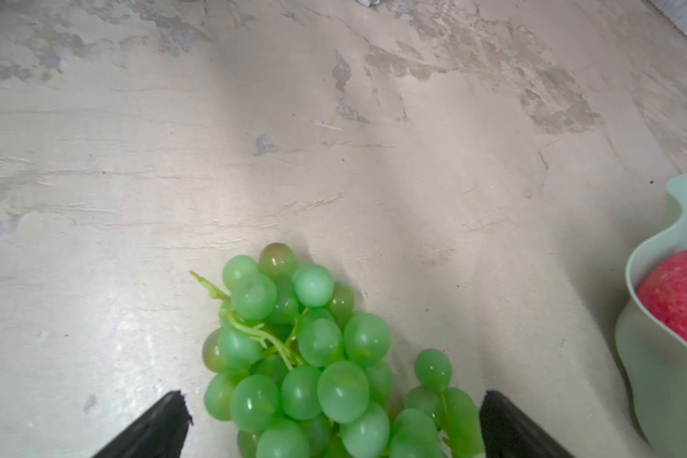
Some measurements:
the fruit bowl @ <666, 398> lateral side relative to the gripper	right
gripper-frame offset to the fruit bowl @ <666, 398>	15.3 cm to the right, then 3.4 cm down, then 2.9 cm forward
